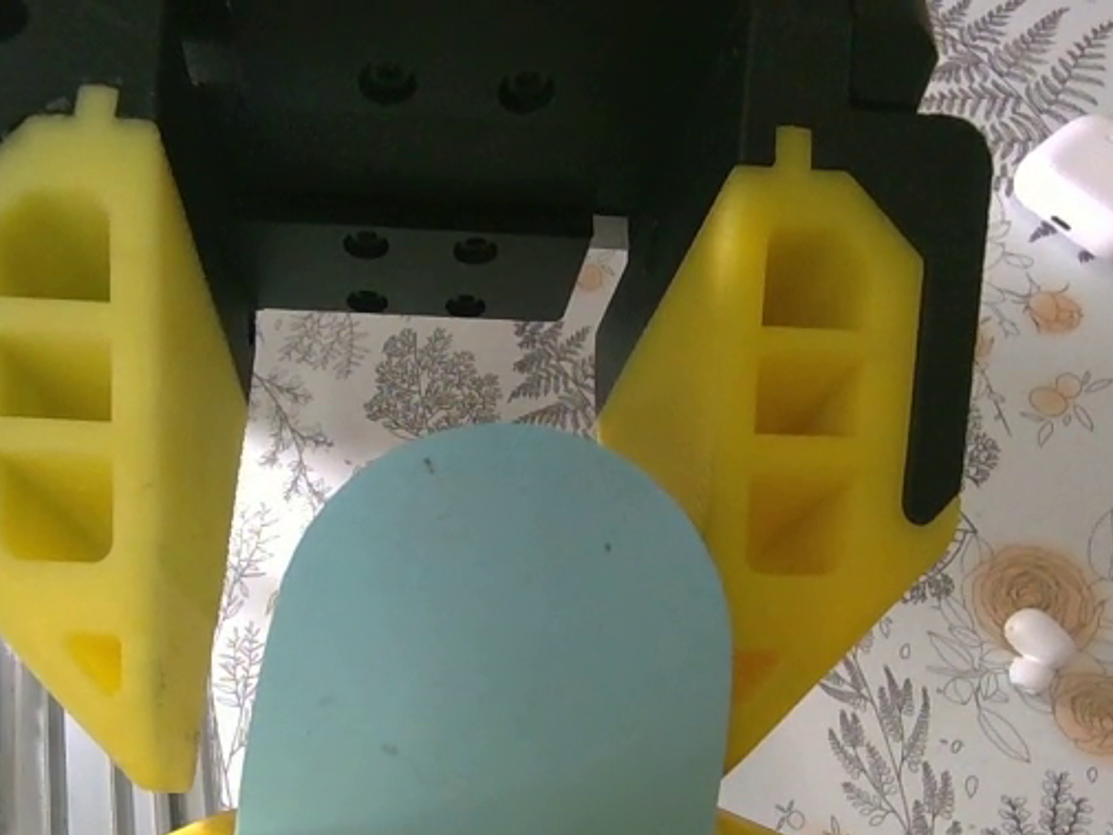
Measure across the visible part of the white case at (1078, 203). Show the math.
True size: about 5.2 cm
Edges: (1078, 117), (1078, 252)
Apparent size = 252 - 117 = 135 px
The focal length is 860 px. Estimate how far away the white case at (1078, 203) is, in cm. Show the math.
Distance from the camera = focal length * true size / apparent size = 860 * 5.2 / 135 = 33.1 cm
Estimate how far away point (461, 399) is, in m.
0.372
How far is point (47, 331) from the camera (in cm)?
7.7
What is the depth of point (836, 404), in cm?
8.6
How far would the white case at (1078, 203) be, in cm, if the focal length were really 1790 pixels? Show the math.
Distance from the camera = focal length * true size / apparent size = 1790 * 5.2 / 135 = 68.9 cm
